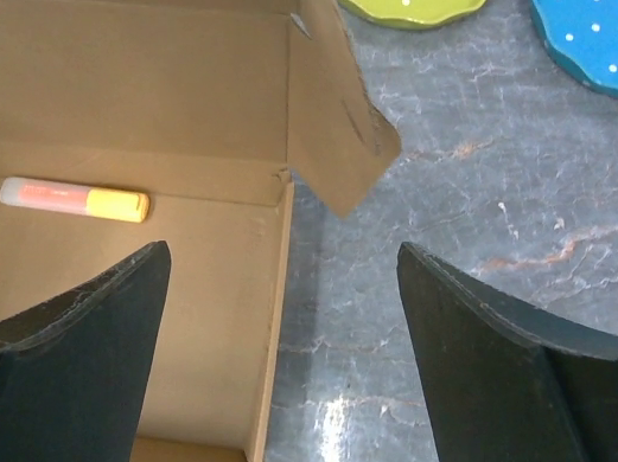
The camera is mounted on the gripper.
The highlighter located at (20, 192) left of the gripper? Answer: yes
fingertips—the box located at (180, 74) distance? Answer: 0.122 m
Would the gripper still be short of the highlighter located at (20, 192) after advancing 0.11 m in the direction it points? Answer: yes
